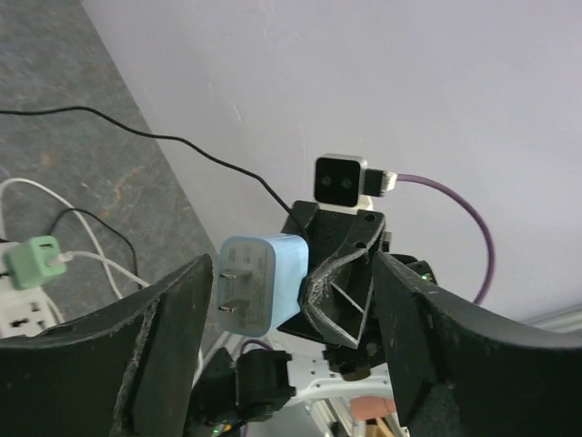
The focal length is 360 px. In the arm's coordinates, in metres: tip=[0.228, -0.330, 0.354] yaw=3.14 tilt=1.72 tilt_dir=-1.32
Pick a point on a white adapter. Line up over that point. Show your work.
White adapter: pixel (261, 269)
Going straight down, the gripper lands at: (274, 272)
Offset right in the image ~ -0.004 m
Offset up in the image ~ 0.001 m
Image right, in the arm's axes = (cos(yaw), sin(yaw)) = (cos(3.14), sin(3.14)) = (-1.000, 0.002)
Image up, in the arm's axes = (-sin(yaw), cos(yaw)) = (-0.002, -1.000)
Move = offset right * image right + offset up * image up = -0.004 * (-1.000, 0.002) + 0.001 * (-0.002, -1.000) = (0.004, -0.001) m
Target = tip + move = (0.228, -0.330) + (0.004, -0.001) = (0.232, -0.331) m
Distance to move = sqrt(0.004**2 + (-0.001)**2) = 0.004 m
Lined up before moving (within 0.02 m)? 0.004 < 0.02, so yes
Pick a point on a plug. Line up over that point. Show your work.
Plug: pixel (31, 270)
Going straight down, the gripper lands at: (274, 272)
Offset right in the image ~ -0.020 m
Offset up in the image ~ 0.136 m
Image right, in the arm's axes = (cos(yaw), sin(yaw)) = (cos(3.14), sin(3.14)) = (-1.000, 0.002)
Image up, in the arm's axes = (-sin(yaw), cos(yaw)) = (-0.002, -1.000)
Move = offset right * image right + offset up * image up = -0.020 * (-1.000, 0.002) + 0.136 * (-0.002, -1.000) = (0.020, -0.136) m
Target = tip + move = (0.228, -0.330) + (0.020, -0.136) = (0.248, -0.466) m
Distance to move = sqrt(0.020**2 + (-0.136)**2) = 0.137 m
Lined up before moving (within 0.02 m)? 0.137 >= 0.02, so no
